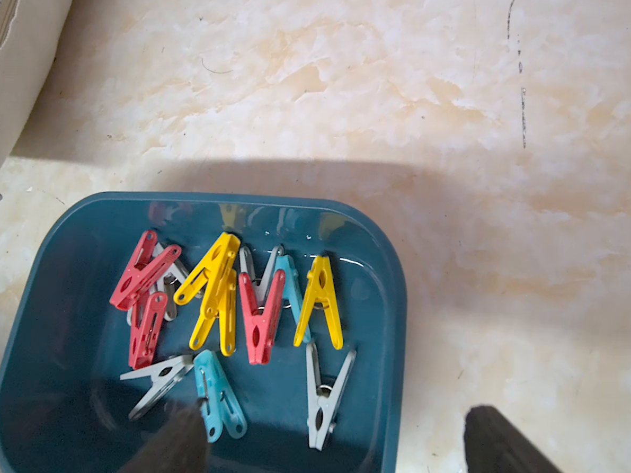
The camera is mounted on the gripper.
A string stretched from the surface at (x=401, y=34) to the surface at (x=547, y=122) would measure 127 millimeters.
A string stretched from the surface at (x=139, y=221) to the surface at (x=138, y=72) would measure 178 millimeters.
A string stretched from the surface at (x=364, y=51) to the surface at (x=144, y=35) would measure 239 millimeters.
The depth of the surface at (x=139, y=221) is 267 millimeters.
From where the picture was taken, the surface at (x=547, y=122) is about 229 millimeters away.
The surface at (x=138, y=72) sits 363 millimeters from the camera.
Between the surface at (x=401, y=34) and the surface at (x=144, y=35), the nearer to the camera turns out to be the surface at (x=401, y=34).
